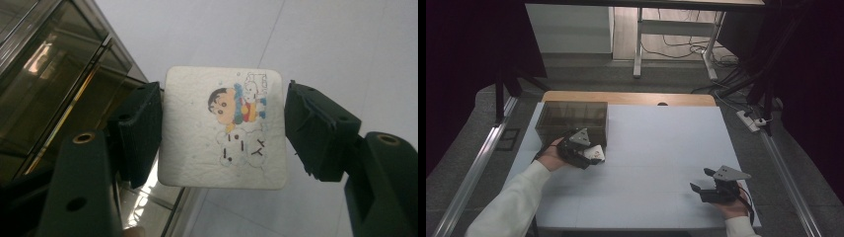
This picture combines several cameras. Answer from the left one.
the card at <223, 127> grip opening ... 51 mm
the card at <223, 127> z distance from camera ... 89 mm
